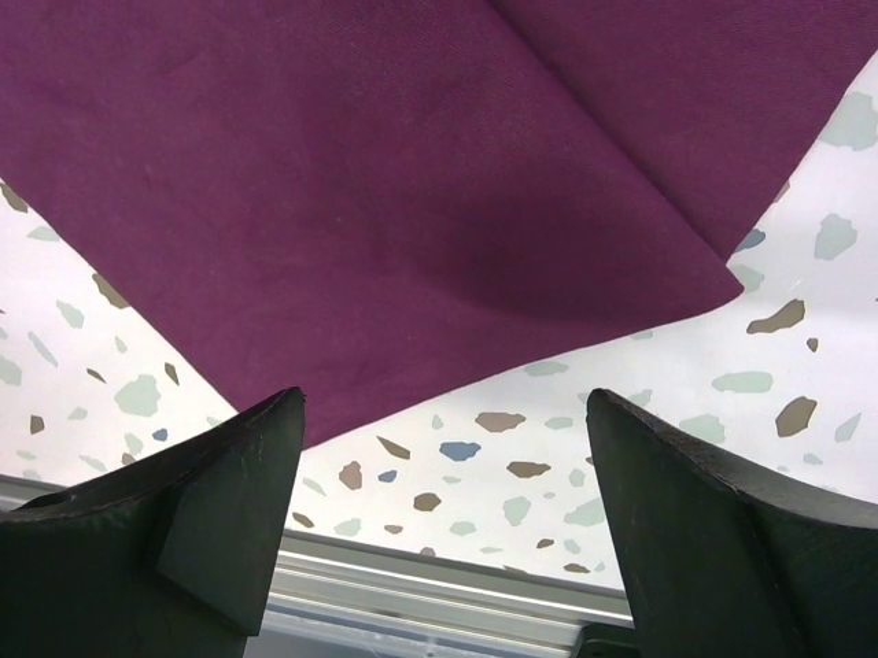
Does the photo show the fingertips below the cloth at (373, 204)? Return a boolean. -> true
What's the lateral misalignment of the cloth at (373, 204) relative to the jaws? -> left by 0.025 m
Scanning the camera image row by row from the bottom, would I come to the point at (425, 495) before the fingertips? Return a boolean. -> true
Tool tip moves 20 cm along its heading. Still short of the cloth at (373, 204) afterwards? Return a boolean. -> false
